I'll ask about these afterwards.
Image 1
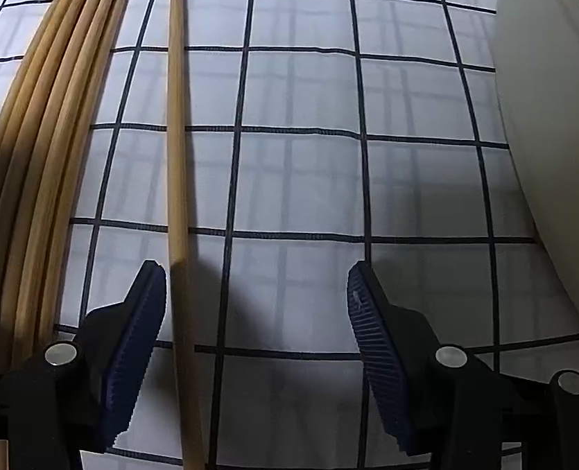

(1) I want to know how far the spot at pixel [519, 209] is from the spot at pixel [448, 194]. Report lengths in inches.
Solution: 1.2 in
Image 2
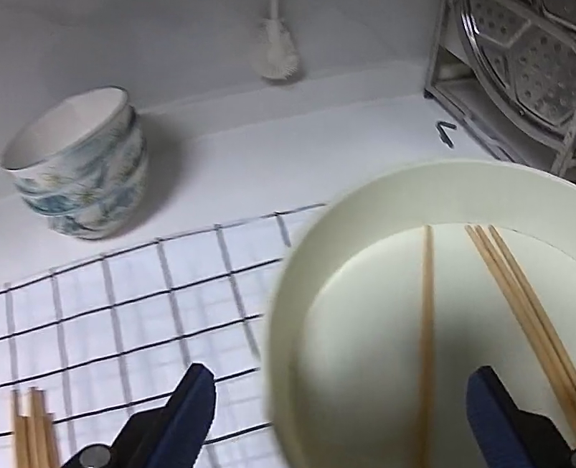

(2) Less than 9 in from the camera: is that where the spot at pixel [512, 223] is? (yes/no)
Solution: No
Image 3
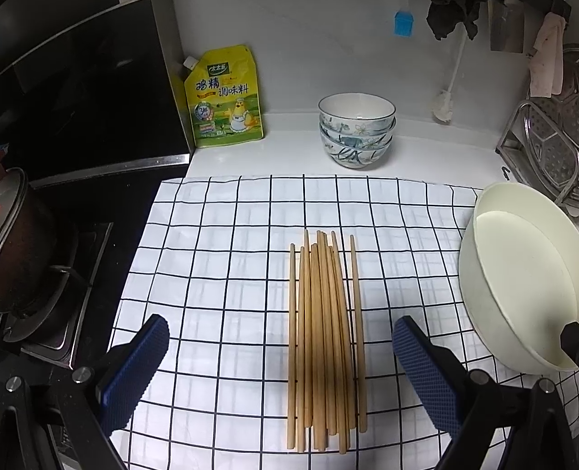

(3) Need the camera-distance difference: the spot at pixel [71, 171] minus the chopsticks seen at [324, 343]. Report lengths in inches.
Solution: 6.7 in
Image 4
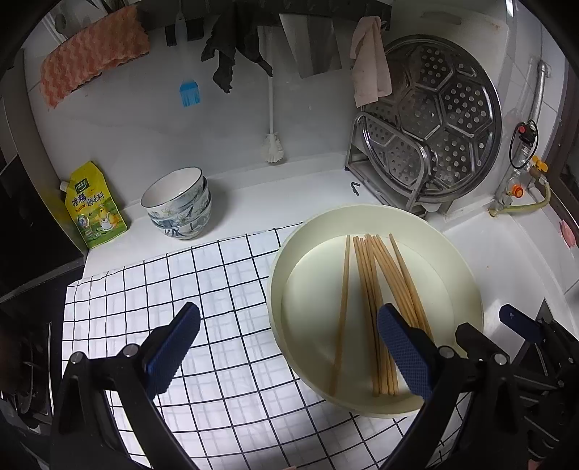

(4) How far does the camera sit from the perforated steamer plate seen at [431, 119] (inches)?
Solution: 10.4 in
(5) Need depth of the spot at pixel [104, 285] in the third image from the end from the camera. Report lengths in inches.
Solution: 12.4 in
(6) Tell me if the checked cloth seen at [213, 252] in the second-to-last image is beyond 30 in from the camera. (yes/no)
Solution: No
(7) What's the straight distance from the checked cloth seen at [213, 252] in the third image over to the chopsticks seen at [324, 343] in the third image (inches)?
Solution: 6.8 in
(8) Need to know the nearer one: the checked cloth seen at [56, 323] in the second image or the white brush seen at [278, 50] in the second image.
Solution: The checked cloth
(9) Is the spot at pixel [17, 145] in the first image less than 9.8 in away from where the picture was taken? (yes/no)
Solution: Yes
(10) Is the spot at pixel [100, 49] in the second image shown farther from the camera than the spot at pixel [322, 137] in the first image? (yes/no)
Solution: Yes
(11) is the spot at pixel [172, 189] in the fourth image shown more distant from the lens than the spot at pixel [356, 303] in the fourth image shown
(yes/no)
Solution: Yes
